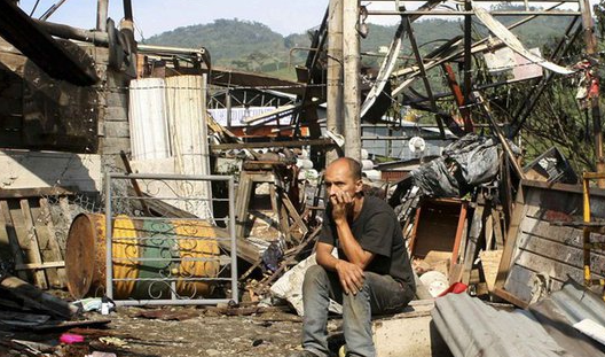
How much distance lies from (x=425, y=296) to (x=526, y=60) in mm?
4678

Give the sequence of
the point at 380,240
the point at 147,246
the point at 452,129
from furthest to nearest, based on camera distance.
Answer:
the point at 452,129 → the point at 147,246 → the point at 380,240

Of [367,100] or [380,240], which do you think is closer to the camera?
[380,240]

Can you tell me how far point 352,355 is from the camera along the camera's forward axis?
6.53m

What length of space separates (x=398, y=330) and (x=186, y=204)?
674 centimetres

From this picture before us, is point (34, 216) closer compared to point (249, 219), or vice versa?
point (34, 216)

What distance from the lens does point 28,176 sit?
1169cm

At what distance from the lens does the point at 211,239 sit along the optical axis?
33.6ft

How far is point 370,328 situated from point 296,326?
8.36ft

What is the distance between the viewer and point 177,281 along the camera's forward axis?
10.3 m

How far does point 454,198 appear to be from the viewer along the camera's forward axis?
479 inches

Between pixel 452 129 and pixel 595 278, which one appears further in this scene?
pixel 452 129

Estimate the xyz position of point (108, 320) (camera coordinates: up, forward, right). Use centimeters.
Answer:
(-128, 868, -174)

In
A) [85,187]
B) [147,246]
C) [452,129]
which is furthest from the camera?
[452,129]

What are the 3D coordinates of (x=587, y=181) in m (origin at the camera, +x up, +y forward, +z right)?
(-0.02, 7.28, 2.25)

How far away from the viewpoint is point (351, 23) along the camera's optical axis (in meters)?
10.5

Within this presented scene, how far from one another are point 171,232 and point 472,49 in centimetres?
567

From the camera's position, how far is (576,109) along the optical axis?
59.7 ft

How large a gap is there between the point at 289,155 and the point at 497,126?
168 inches

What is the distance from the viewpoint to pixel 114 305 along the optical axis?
9566 millimetres

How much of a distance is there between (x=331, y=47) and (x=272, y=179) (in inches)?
148

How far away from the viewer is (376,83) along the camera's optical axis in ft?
41.8

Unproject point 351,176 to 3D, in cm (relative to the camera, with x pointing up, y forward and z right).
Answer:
(2, 695, 36)
